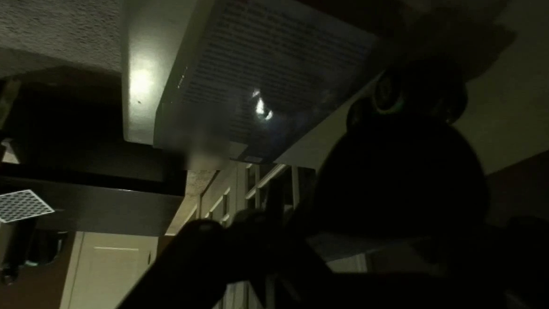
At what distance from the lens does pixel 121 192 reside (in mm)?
1390

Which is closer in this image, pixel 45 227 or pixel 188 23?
pixel 188 23

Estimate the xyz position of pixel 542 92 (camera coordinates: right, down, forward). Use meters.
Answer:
(0.211, -0.049, 0.271)

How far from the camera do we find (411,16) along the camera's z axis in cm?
20.1

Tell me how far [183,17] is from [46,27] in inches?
47.12

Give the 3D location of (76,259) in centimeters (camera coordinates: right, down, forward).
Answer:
(-187.5, 100.0, 327.9)

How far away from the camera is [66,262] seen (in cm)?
320.6

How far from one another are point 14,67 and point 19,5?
328 millimetres

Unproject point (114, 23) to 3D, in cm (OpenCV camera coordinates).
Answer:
(-51.8, -42.3, 112.0)

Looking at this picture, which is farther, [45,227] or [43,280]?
[43,280]

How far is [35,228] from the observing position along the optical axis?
1.828 metres

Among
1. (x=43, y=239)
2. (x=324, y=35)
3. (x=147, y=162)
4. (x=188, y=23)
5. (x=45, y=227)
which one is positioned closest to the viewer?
(x=324, y=35)

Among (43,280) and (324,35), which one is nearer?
(324,35)

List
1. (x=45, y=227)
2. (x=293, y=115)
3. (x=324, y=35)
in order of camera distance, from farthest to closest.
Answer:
(x=45, y=227) → (x=293, y=115) → (x=324, y=35)

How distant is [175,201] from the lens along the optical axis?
1537 mm

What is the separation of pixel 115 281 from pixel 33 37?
2853 mm

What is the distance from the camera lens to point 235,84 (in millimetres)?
206

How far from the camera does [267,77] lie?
0.201 meters

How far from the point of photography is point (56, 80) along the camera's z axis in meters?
1.351

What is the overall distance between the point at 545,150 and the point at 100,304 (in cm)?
374.3

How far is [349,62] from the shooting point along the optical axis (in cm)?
19.2

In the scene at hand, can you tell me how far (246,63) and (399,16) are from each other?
0.089 m

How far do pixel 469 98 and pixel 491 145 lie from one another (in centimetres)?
11.3
